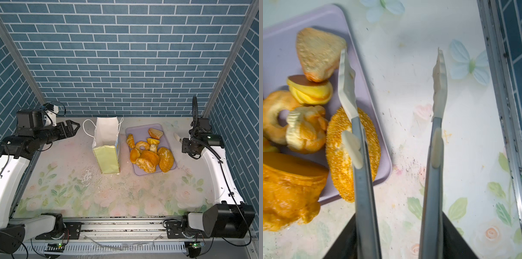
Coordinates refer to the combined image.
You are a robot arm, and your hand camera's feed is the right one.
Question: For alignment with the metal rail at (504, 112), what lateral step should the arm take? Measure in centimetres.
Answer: Right 23.8 cm

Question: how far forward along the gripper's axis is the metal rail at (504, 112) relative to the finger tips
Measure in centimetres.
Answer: Approximately 24.0 cm

